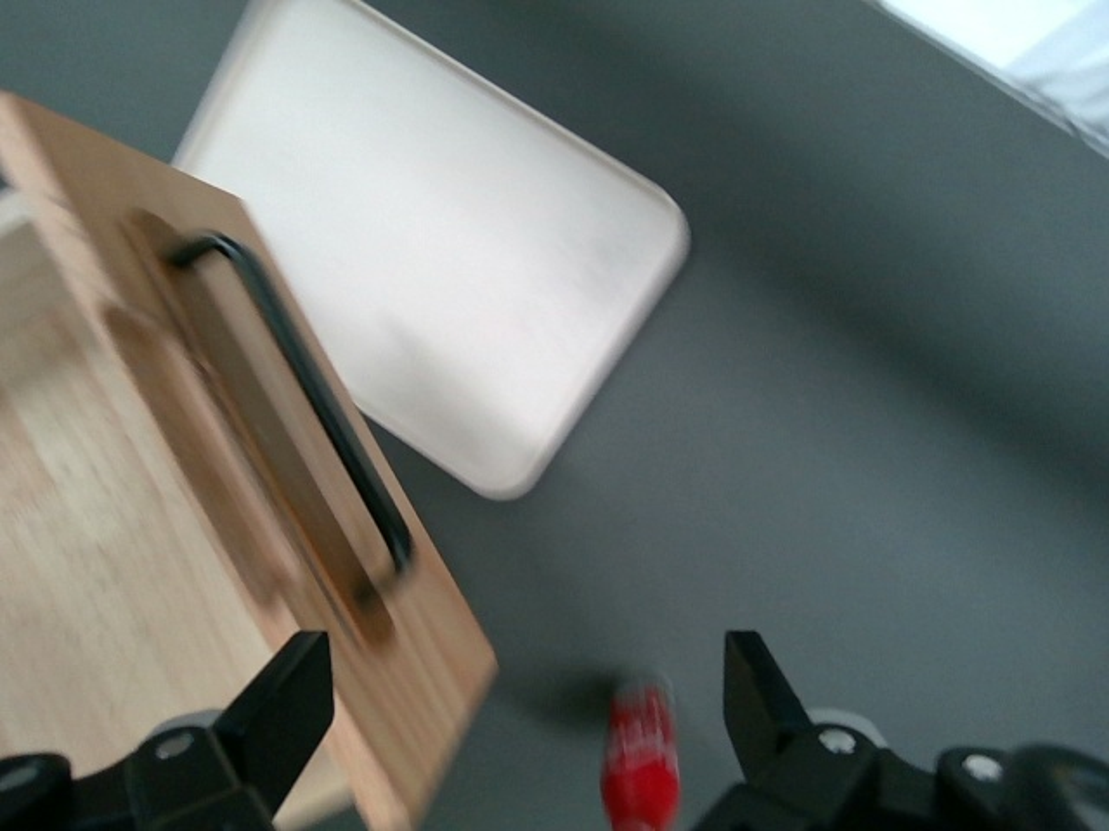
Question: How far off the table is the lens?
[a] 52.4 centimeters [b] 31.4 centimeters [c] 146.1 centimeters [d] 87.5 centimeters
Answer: [a] 52.4 centimeters

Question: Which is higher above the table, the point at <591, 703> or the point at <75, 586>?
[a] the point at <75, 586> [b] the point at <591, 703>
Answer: [a] the point at <75, 586>

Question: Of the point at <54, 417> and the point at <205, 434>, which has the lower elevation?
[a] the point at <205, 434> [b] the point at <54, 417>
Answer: [b] the point at <54, 417>

